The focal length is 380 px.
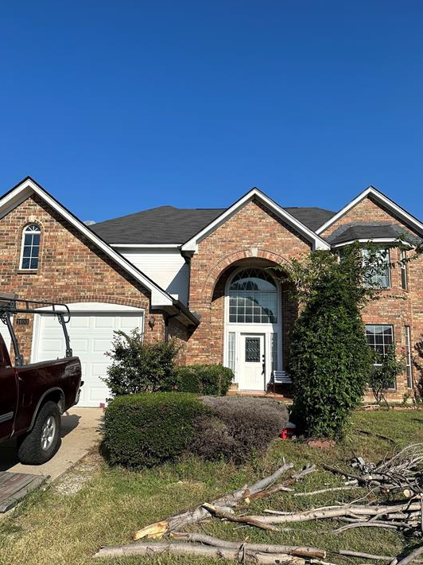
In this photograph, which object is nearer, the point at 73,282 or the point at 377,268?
the point at 377,268

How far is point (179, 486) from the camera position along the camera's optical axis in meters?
5.03

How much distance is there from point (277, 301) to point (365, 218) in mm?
5626

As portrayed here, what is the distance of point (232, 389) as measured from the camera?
588 inches

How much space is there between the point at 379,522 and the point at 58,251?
10.4 meters

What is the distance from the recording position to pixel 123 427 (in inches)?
220

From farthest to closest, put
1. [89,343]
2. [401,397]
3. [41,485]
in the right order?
[401,397]
[89,343]
[41,485]

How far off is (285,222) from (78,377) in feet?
32.5

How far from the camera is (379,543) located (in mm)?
3714

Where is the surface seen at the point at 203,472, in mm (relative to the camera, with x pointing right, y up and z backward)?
(-109, -2740, -5452)

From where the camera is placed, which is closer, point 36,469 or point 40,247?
point 36,469

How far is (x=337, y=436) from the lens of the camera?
7.06m

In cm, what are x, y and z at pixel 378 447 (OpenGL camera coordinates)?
(304, -302, -691)

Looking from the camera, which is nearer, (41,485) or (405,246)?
(41,485)

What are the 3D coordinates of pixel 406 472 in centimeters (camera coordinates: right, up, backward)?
(272, -264, -526)

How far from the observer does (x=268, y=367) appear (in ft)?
50.7

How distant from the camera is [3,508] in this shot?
4.17 m

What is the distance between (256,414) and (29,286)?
28.6 ft

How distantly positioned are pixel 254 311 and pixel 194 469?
425 inches

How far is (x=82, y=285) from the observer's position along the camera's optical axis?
1118 centimetres

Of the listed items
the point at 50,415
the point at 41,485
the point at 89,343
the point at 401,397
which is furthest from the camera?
the point at 401,397

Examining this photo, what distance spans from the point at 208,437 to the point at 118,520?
1.89m

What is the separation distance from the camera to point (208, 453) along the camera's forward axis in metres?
5.67
